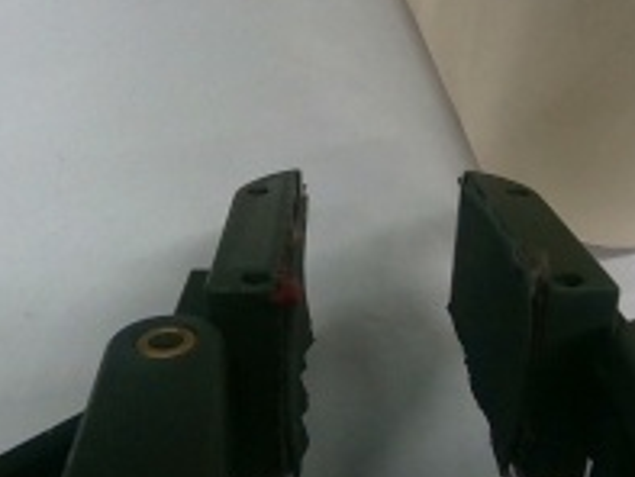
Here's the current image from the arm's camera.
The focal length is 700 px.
Could you estimate how far the surface at column 37, row 372 is from the camera? Tell me briefly.
Depth: 11.6 cm.
Along the viewing direction, how far away is the surface at column 498, row 194? Tell me briefly.
Maybe 9.2 cm.
How much distance separates the camera from the surface at column 594, row 43? Tell me briefly.
About 8.9 cm.
Is the surface at column 172, row 401 in excess of 3 cm from the lens?
Yep.
I'd like to know the distance between the surface at column 104, row 256 and the surface at column 37, row 372. Tell me briefly.
Close to 2.3 cm.
From where the camera sits, does the surface at column 95, row 40 lie nearer than the surface at column 104, row 256?
Nope.
What depth does the camera see the surface at column 398, row 394 at? Tell me briefly.
Its depth is about 11.4 cm.
